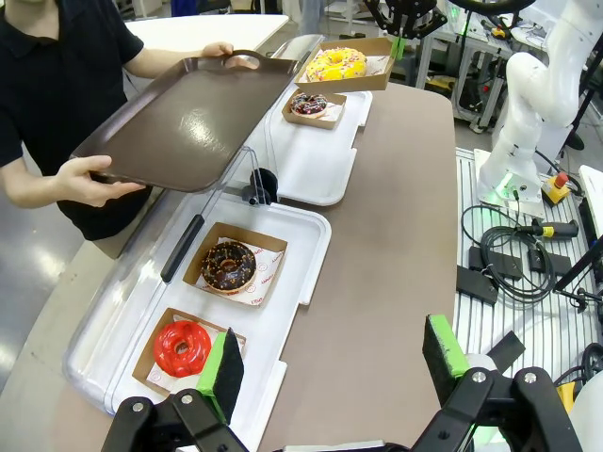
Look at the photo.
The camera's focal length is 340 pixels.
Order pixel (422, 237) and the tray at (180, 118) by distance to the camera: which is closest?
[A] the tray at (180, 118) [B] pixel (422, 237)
[A] the tray at (180, 118)
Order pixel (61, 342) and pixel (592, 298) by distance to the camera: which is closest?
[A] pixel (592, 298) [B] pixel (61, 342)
[A] pixel (592, 298)
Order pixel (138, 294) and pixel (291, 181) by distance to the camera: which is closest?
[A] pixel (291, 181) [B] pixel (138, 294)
[B] pixel (138, 294)
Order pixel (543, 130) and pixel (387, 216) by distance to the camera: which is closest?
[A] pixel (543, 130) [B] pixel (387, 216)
[B] pixel (387, 216)
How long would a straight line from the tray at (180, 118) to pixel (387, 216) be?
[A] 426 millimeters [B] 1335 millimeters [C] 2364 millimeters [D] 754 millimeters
[A] 426 millimeters
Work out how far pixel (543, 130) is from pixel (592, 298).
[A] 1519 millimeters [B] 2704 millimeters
[A] 1519 millimeters
